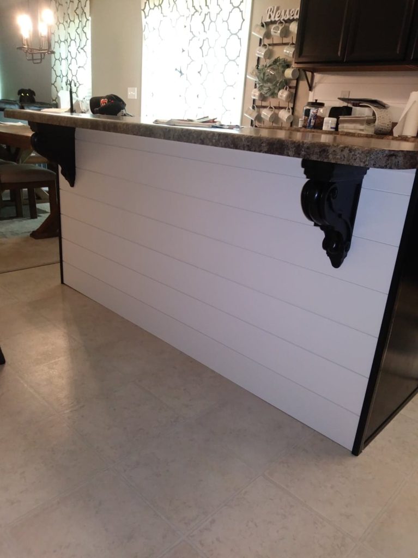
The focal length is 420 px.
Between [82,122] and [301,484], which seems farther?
[82,122]

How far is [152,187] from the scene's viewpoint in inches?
69.2

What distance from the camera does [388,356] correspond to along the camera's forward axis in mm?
1261

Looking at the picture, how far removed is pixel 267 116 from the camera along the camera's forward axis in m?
3.48

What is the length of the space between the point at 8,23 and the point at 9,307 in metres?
6.62

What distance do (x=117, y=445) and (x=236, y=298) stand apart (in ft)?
2.08

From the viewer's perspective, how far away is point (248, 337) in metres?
1.54

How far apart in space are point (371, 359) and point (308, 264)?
0.33m

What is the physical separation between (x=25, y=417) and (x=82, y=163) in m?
1.25

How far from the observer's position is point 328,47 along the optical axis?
9.29 ft

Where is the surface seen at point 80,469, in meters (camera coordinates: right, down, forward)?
(-0.35, 0.52, 1.16)

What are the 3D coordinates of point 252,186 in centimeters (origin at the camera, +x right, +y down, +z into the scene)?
(14, -31, 140)

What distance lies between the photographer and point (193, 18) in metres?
4.04

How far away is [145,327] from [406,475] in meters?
1.19

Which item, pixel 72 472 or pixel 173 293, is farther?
pixel 173 293

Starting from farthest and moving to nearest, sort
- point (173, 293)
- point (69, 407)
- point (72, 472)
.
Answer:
1. point (173, 293)
2. point (69, 407)
3. point (72, 472)

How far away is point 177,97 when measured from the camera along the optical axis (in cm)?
441

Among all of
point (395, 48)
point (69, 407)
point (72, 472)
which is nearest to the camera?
point (72, 472)

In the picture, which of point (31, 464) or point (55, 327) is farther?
point (55, 327)

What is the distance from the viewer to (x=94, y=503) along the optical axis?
106cm

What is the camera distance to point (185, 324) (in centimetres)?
177

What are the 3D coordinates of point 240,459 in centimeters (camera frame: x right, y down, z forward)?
(9, 53, 124)

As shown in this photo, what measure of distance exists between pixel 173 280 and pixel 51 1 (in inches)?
232
